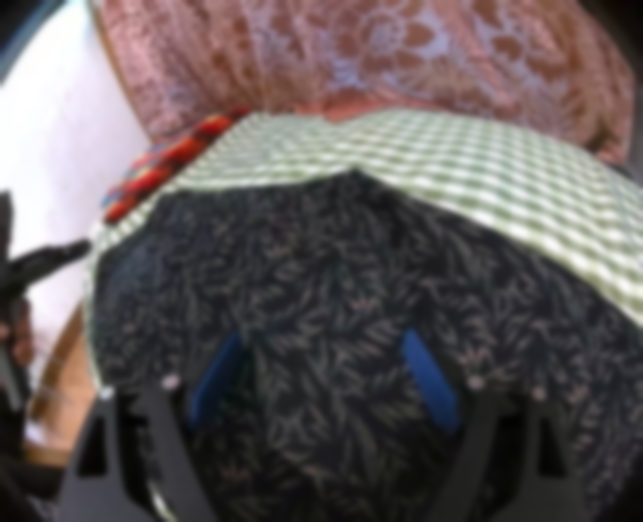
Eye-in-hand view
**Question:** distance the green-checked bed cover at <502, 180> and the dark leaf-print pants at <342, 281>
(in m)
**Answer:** Around 0.173 metres.

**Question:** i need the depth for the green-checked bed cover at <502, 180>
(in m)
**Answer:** Around 0.164 metres.

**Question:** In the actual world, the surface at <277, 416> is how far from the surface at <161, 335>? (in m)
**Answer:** Around 0.091 metres.

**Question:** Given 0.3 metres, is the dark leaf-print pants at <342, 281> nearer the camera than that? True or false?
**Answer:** True.

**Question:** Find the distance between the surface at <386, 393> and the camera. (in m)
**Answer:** Around 0.091 metres.

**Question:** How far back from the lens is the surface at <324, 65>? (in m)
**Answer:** Around 0.298 metres.

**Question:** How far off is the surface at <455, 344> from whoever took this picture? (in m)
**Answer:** Around 0.093 metres.

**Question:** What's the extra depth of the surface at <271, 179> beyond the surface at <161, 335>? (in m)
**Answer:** Around 0.132 metres.

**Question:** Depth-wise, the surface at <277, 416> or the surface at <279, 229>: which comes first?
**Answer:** The surface at <277, 416>.

